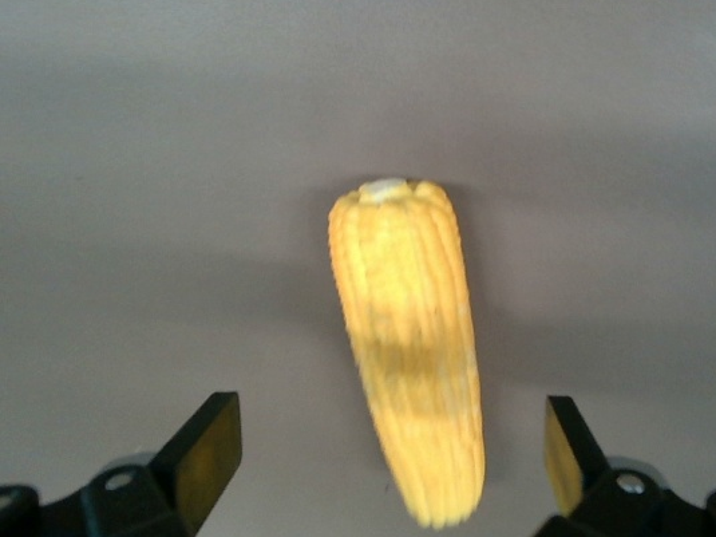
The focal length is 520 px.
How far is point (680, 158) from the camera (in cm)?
21.1
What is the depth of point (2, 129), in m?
0.227
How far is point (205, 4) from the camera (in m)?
0.206
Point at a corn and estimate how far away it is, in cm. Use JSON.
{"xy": [396, 257], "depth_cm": 18.5}
